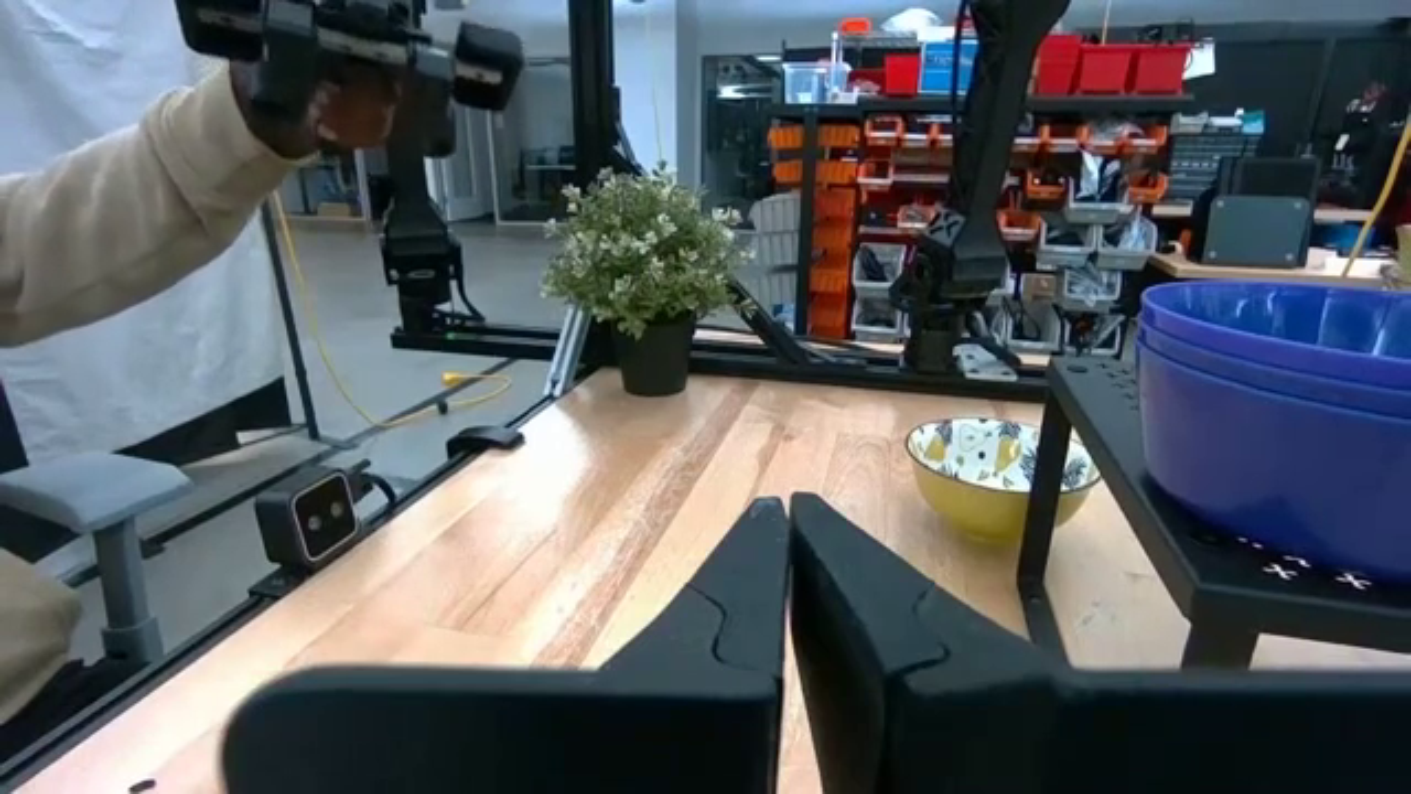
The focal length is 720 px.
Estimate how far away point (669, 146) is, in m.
4.283
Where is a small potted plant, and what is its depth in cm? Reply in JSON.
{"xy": [649, 256], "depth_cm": 60.6}
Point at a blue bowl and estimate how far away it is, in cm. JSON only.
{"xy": [1286, 466], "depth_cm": 17.3}
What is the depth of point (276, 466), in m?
2.470
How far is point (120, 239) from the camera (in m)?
0.436
